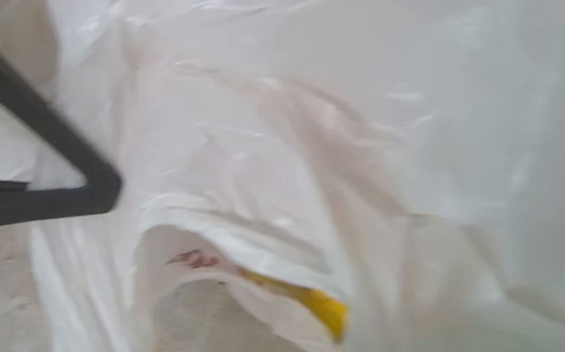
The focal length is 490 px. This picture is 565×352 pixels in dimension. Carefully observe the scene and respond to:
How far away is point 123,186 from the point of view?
0.172m

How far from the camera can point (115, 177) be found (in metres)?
0.169

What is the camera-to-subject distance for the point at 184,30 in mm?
175

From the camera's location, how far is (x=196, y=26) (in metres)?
0.174

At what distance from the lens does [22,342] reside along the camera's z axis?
0.305 metres

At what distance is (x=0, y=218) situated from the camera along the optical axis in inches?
6.15

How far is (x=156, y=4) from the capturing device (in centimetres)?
17.4

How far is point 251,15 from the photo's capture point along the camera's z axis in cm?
17.2
